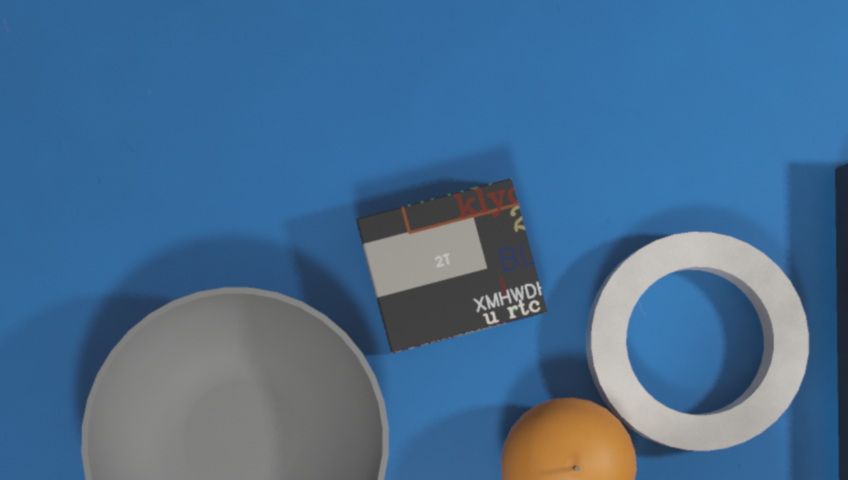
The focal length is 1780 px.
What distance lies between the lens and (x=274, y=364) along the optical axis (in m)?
0.921

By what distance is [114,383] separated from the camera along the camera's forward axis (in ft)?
2.932

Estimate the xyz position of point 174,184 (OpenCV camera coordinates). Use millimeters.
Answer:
(-131, -29, 932)

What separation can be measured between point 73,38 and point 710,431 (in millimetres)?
389

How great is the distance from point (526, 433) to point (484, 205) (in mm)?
118

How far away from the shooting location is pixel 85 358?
0.924 meters

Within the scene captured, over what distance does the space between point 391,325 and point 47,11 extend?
248 millimetres

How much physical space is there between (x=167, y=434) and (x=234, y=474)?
40mm

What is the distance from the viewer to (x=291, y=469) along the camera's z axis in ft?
3.012

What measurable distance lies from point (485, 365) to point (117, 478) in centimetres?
19.7

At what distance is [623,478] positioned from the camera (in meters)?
0.874

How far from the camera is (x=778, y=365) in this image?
90.9cm

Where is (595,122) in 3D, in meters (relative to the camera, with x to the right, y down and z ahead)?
(0.091, -0.062, 0.941)

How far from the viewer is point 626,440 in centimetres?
88.2

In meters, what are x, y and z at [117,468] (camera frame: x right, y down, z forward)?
(-0.155, 0.115, 0.898)

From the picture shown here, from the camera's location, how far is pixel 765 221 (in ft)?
3.080

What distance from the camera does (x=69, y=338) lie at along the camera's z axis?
3.033 ft

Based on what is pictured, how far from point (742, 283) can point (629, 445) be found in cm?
10.7
